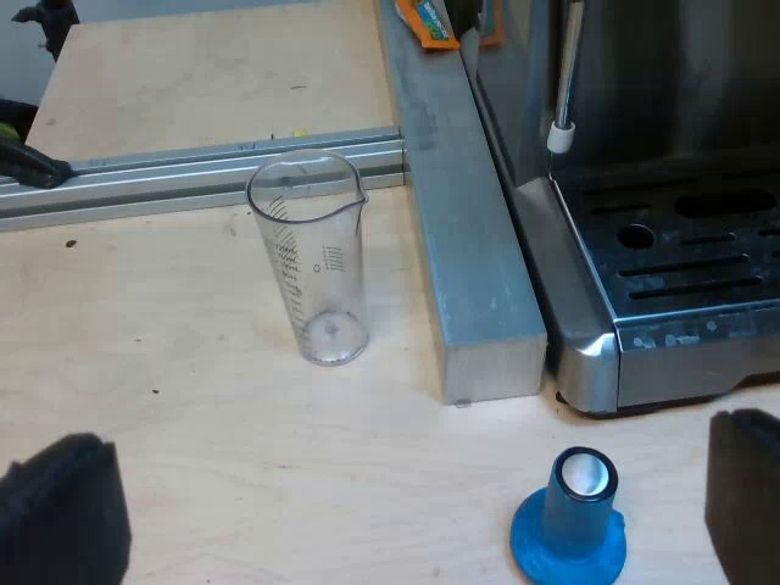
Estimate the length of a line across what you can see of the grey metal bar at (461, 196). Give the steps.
True size ≈ 5.2 cm
Edge pixels: (412, 205), (501, 190)
Size in pixels = √((501 - 412)² + (205 - 190)²) = 90 px
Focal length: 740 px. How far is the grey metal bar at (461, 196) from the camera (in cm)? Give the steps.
Distance = focal length × true size / size in pixels = 740 × 5.2 / 90 = 42.8 cm
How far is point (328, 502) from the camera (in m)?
0.359
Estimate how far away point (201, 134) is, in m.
0.561
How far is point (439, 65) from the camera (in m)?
0.516
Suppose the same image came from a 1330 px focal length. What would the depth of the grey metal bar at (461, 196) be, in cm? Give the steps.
Distance = focal length × true size / size in pixels = 1330 × 5.2 / 90 = 76.8 cm
